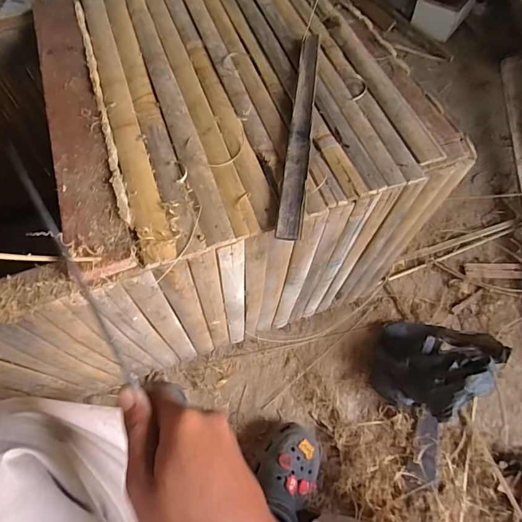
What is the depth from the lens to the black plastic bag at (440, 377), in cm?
66.0
